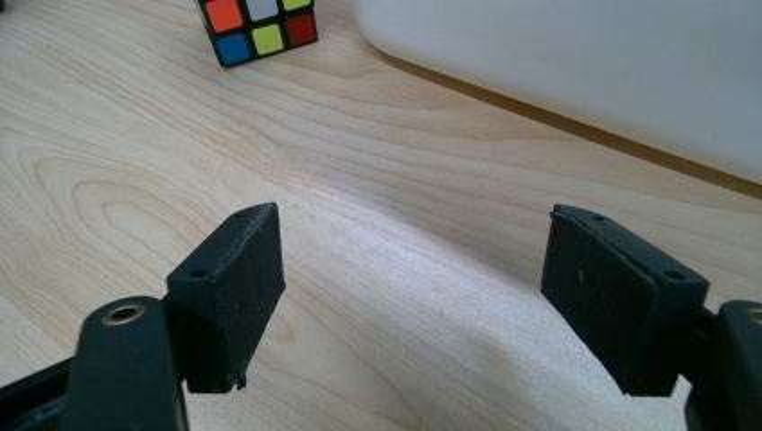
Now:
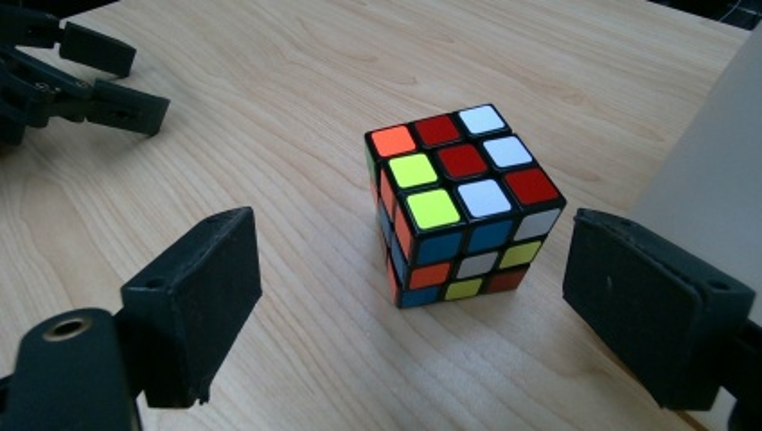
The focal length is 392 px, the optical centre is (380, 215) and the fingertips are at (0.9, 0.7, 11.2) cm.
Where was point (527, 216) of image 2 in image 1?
out of view
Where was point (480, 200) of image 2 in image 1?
out of view
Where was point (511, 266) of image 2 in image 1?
[295, 8]
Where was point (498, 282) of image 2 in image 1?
[296, 33]
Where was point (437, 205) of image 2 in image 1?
out of view
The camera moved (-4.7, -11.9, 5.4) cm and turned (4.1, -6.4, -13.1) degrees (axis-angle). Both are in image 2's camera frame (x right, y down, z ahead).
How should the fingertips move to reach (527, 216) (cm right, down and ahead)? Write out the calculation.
In image 1: out of view, so can't triangulate
Estimated depth ≈ 13.1 cm
Right of the camera = (x - centre x) × depth / focal length = (527 - 380) × 13.1 / 392 = 4.9 cm
Down from the camera = (y - centre y) × depth / focal length = (216 - 215) × 13.1 / 392 = 0.0 cm
From the fingertips = (right, down, depth) - fingertips = (4.9, 0.0, 13.1) - (0.9, 0.7, 11.2) = (4.0, -0.7, 1.9) cm
Would the fingertips close on that exact spot? no
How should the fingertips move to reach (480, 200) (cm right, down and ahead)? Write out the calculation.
In image 1: out of view, so can't triangulate
Estimated depth ≈ 13.1 cm
Right of the camera = (x - centre x) × depth / focal length = (480 - 380) × 13.1 / 392 = 3.3 cm
Down from the camera = (y - centre y) × depth / focal length = (200 - 215) × 13.1 / 392 = -0.5 cm
From the fingertips = (right, down, depth) - fingertips = (3.3, -0.5, 13.1) - (0.9, 0.7, 11.2) = (2.4, -1.2, 1.9) cm
Would the fingertips close on that exact spot? no
